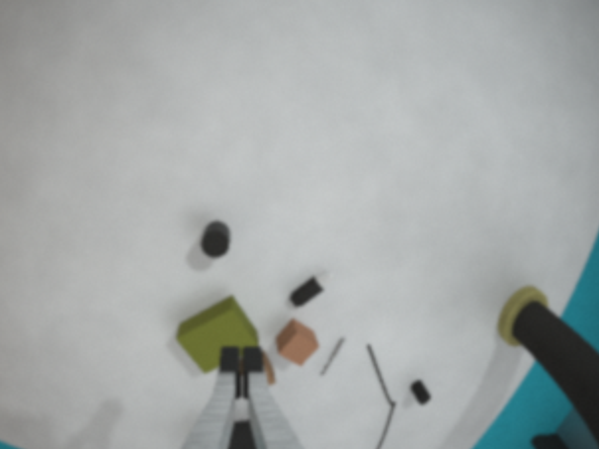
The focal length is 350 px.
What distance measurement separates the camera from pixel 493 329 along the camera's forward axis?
0.439 m

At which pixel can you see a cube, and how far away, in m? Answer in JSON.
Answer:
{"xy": [297, 343], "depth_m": 0.353}

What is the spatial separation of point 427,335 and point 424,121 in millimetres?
258

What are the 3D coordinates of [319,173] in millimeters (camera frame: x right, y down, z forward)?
(20, -50, 342)

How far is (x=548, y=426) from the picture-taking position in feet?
5.699

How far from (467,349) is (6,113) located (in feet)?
2.080

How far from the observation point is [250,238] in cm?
34.8

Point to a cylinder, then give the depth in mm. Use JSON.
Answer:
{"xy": [216, 240], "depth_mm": 308}

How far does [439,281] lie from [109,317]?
386mm

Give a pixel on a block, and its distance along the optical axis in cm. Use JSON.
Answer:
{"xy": [216, 333], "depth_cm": 33.5}

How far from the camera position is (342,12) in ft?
0.994

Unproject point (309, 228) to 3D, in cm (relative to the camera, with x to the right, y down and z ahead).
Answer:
(1.0, 0.4, 35.5)

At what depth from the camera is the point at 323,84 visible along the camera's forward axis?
31.9cm

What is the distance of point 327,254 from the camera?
36.6cm

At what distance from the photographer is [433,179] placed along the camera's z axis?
1.191 ft

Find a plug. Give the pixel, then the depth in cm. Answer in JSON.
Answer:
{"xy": [311, 289], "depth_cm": 36.0}

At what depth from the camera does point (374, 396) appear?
0.435m
